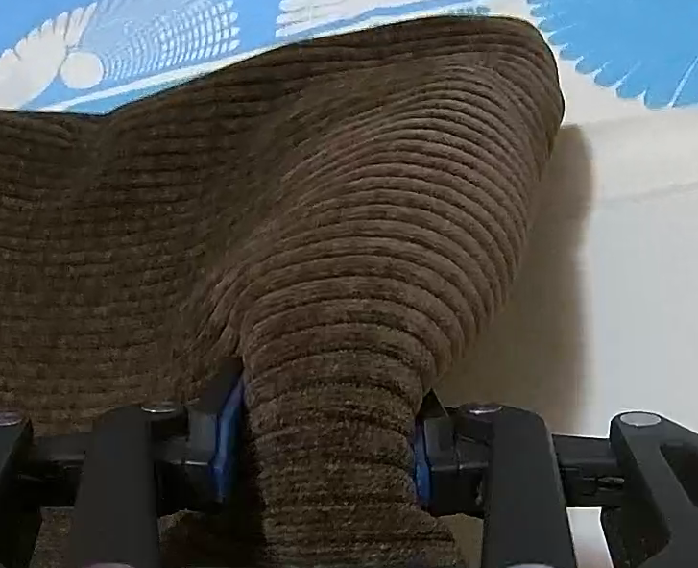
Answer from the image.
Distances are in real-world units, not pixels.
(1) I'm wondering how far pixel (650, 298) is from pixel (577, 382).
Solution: 4.1 cm.
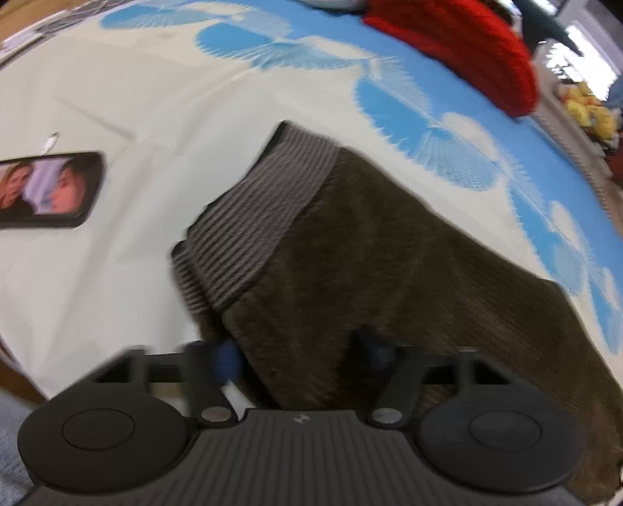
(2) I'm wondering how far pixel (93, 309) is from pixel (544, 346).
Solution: 39.8 cm.
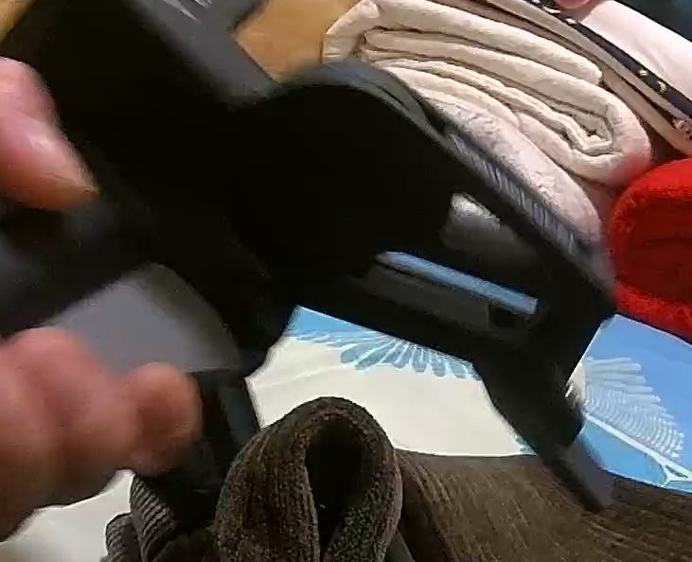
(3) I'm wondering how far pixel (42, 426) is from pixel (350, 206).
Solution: 8.0 cm.
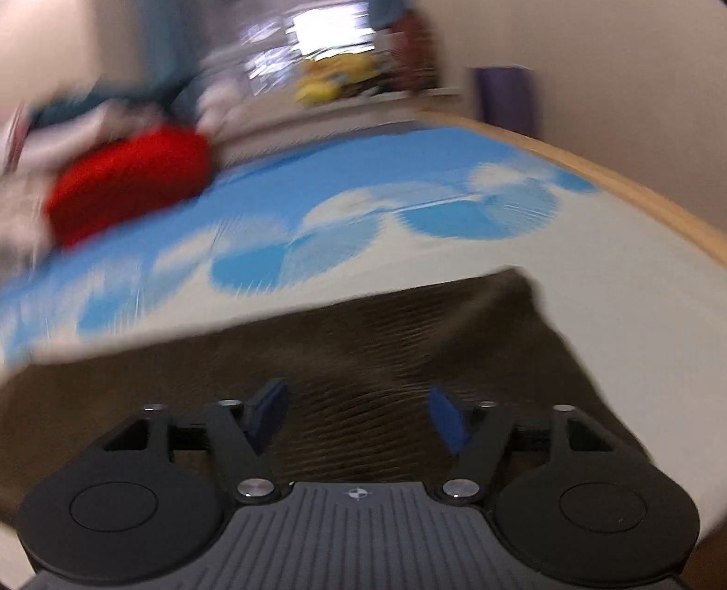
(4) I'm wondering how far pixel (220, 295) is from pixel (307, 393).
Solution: 22.8 cm.
